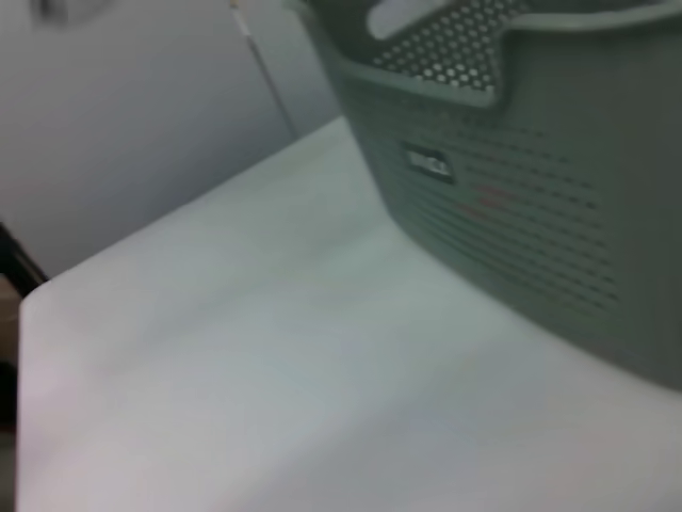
<question>Kindly provide the distance between the surface at column 609, row 114 and the surface at column 609, row 67.</question>
<answer>0.8 inches.</answer>
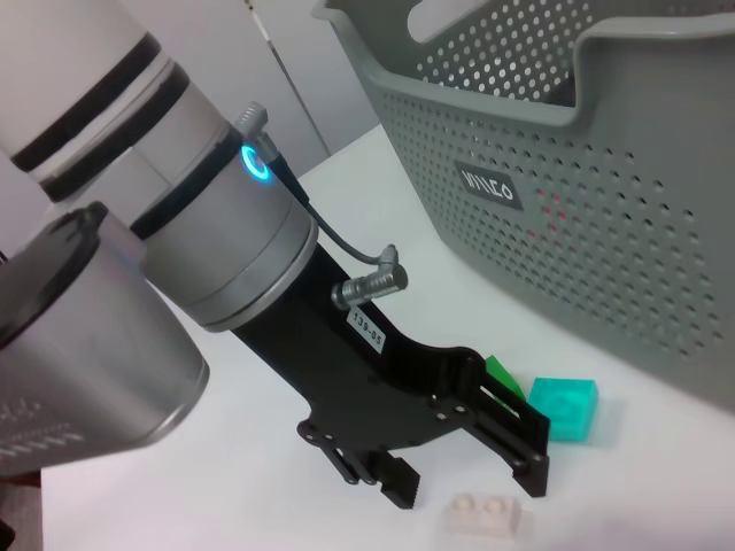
<question>Kindly provide the distance between the surface at column 534, row 227 and the surface at column 288, row 432.
(A) 77.7 inches (B) 36.7 inches (C) 17.4 inches (D) 8.2 inches</question>
<answer>D</answer>
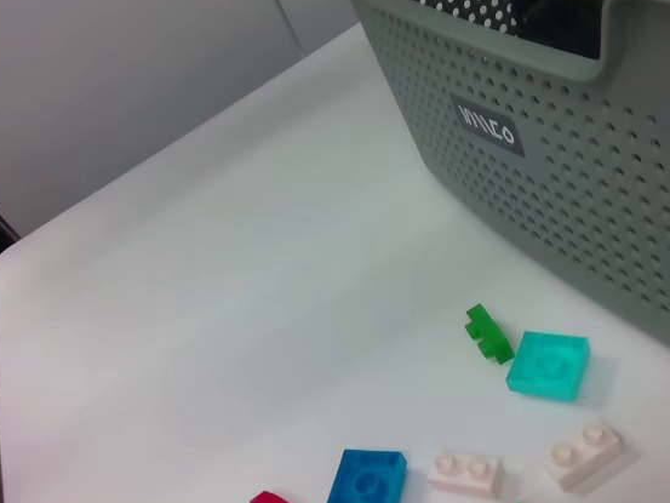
<question>Kindly provide the distance between the surface at column 379, row 435 and the surface at column 313, row 239.
(A) 15.6 inches (B) 7.2 inches (C) 73.2 inches (D) 33.8 inches</question>
<answer>B</answer>
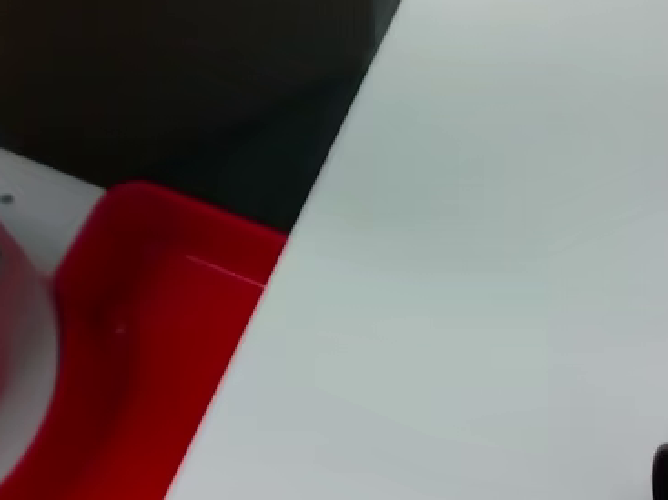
<question>Kindly provide the distance between the surface at column 568, row 31 and the surface at column 523, row 268.
(A) 7.7 inches (B) 4.4 inches (C) 2.5 inches (D) 1.4 inches</question>
<answer>C</answer>
